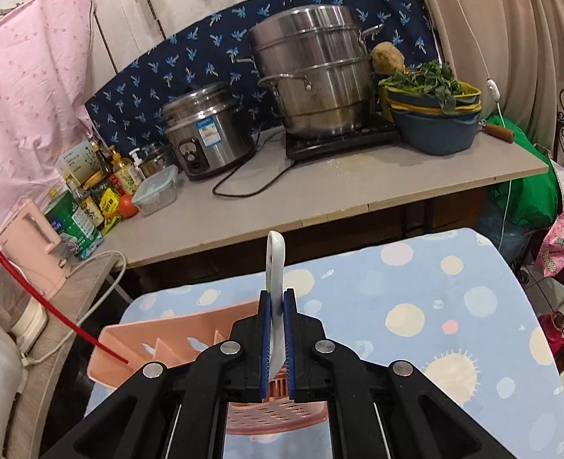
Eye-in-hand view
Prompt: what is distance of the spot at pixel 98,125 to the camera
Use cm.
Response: 85.6

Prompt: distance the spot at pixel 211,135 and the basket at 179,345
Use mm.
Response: 579

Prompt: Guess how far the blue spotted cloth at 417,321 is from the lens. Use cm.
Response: 24.4

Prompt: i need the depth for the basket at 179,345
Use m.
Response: 0.195

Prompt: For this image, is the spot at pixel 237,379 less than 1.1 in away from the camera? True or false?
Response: false

